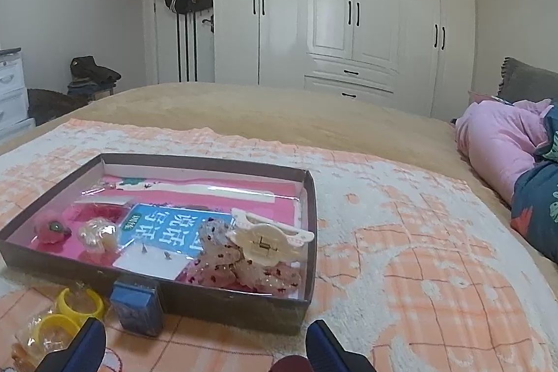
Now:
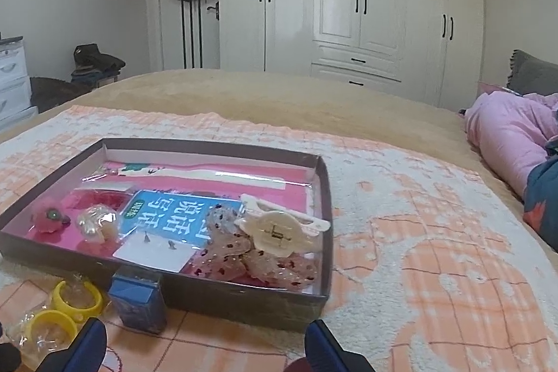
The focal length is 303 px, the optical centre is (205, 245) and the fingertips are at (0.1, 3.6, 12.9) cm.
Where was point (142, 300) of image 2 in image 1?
[141, 305]
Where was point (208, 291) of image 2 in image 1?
[202, 297]
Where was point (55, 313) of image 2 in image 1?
[60, 317]
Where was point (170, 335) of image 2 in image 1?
[166, 338]
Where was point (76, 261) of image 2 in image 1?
[78, 270]
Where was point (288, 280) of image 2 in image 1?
[274, 286]
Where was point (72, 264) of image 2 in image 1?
[75, 273]
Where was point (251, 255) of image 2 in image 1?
[241, 264]
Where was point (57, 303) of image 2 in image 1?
[62, 309]
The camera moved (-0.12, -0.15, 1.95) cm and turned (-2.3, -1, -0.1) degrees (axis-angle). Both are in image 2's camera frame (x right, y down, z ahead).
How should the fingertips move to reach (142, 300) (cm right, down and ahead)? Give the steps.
In image 1: (141, 305)
Lens distortion: small
Without the rotation = (141, 305) rotated by (2.3, 1, 0.1) degrees = (147, 292)
Disparity in y = 292 - 300 = -8 px, too small to triangulate
Depth ≈ 17.6 cm
Right of the camera ≈ -3.8 cm
Down from the camera ≈ 3.3 cm
Offset = (right, down, depth) - fingertips = (-3.8, 3.3, 17.6) - (0.1, 3.6, 12.9) = (-3.9, -0.3, 4.7) cm
Would closing now pinch that exact spot? no
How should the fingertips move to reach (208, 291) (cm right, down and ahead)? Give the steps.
In image 1: (202, 297)
Lens distortion: small
Without the rotation = (202, 297) rotated by (2.3, 1, 0.1) degrees = (207, 285)
Disparity in y = 285 - 291 = -6 px, too small to triangulate
Depth ≈ 19.2 cm
Right of the camera = (x - centre x) · depth / focal length = (208 - 205) · 19.2 / 303 = 0.2 cm
Down from the camera = (y - centre y) · depth / focal length = (291 - 245) · 19.2 / 303 = 2.9 cm
Offset = (right, down, depth) - fingertips = (0.2, 2.9, 19.2) - (0.1, 3.6, 12.9) = (0.1, -0.7, 6.3) cm
Would closing now pinch that exact spot? no
